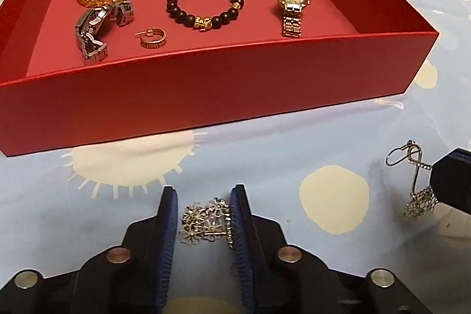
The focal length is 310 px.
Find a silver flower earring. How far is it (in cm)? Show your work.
Pixel: (205, 222)
Endpoints: (206, 241), (208, 202)
Span in pixels = sqrt((208 - 206)^2 + (241 - 202)^2) = 39 px
True span: about 1.6 cm
Depth = focal length * true span / span in pixels = 310 * 1.6 / 39 = 12.7 cm
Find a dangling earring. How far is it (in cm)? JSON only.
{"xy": [415, 185], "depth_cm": 12.9}
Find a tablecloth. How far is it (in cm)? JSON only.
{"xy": [7, 185], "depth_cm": 12.8}
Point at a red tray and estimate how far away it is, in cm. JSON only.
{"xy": [205, 106], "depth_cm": 13.6}
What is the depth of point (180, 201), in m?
0.127
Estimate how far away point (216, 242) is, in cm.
11.6
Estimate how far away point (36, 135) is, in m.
0.127
